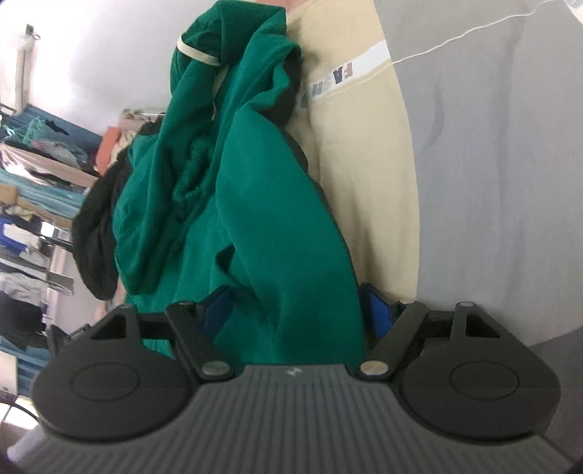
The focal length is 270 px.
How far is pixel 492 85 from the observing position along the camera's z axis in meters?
0.110

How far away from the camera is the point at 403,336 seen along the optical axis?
0.232 feet

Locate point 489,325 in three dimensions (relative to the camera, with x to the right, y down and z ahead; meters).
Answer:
(0.062, 0.031, 0.067)

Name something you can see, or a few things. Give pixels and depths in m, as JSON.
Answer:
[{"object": "black jacket", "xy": [95, 233], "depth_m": 0.695}]

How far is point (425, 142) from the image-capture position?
0.450 ft

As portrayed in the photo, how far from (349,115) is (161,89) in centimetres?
201.5

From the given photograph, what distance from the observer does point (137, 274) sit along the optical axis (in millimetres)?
300

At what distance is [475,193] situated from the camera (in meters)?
0.110

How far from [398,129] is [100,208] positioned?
3.292 feet

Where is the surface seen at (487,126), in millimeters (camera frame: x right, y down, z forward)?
(102, -54, 111)

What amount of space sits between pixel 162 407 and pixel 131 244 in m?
0.327

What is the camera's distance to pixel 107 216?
28.74 inches

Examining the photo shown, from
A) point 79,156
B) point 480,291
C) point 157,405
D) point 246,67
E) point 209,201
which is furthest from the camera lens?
point 79,156

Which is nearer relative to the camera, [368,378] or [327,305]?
[368,378]

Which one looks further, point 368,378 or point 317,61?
point 317,61

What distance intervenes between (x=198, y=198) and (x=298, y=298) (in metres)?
0.212

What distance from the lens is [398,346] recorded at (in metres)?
0.066

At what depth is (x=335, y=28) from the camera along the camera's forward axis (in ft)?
0.784
